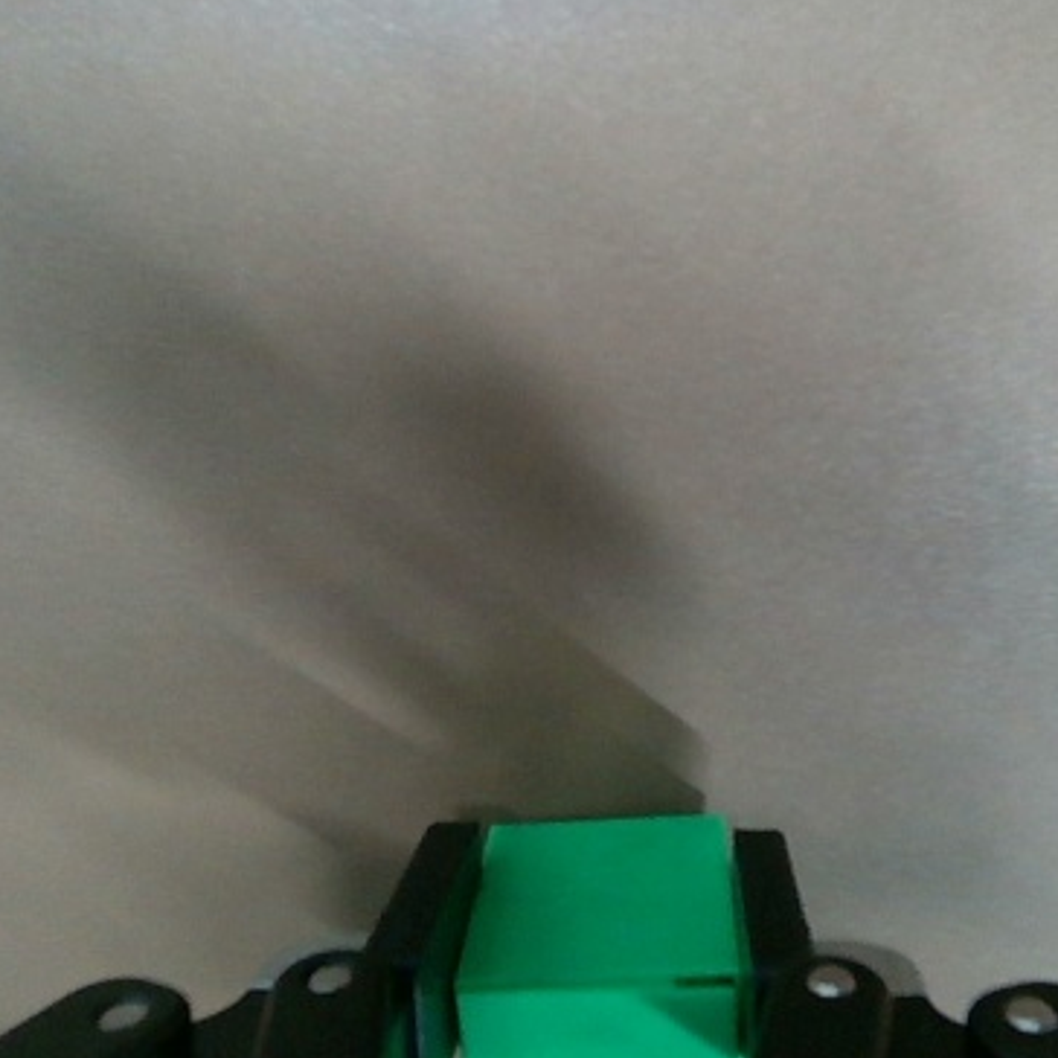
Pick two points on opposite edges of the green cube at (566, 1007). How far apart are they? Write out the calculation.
Real span ≈ 3.0 cm
Edge pixels: (460, 1007), (739, 1007)
Apparent span = 739 − 460 = 279 px
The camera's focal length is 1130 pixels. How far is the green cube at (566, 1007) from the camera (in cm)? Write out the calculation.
Depth = focal length × real span / apparent span = 1130 × 3.0 / 279 = 12.2 cm
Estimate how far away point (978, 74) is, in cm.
12.3
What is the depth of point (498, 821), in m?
0.152
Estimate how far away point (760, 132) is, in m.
0.123
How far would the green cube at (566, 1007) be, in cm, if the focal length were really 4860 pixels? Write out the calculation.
Depth = focal length × real span / apparent span = 4860 × 3.0 / 279 = 52.3 cm
